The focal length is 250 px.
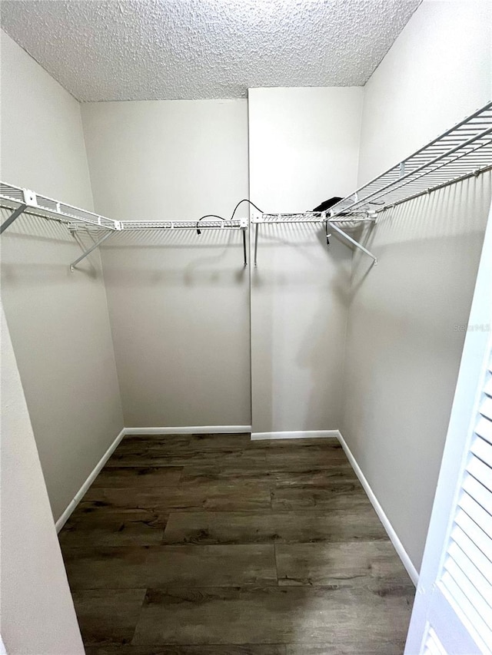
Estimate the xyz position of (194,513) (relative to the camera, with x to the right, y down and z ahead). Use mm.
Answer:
(-326, 1168, 1565)

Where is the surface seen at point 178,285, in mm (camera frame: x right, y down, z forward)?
(-537, -337, 1989)

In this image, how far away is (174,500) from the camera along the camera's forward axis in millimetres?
1657

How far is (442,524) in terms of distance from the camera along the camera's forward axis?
67 centimetres

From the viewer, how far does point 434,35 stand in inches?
40.1

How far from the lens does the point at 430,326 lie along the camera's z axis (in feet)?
3.58

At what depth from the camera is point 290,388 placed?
2096mm

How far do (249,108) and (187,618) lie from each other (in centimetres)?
279

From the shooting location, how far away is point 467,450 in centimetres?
60

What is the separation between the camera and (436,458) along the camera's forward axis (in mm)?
1078

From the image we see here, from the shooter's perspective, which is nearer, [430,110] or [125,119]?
[430,110]

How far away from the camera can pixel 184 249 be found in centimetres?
193

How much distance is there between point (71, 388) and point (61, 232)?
994 millimetres

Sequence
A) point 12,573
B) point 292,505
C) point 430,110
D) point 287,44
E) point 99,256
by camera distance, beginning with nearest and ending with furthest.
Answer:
point 12,573
point 430,110
point 287,44
point 292,505
point 99,256

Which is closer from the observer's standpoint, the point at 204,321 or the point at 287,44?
the point at 287,44

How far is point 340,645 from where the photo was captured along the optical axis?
1.03m

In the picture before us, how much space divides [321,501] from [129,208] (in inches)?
96.8

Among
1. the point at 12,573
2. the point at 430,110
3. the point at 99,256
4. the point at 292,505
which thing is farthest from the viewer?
the point at 99,256

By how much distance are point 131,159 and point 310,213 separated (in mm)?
1352

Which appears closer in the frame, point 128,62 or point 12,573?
point 12,573

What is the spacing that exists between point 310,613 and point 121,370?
6.37 feet

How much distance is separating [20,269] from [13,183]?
0.43 meters

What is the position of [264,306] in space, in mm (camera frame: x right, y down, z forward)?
(146, -161, 1932)
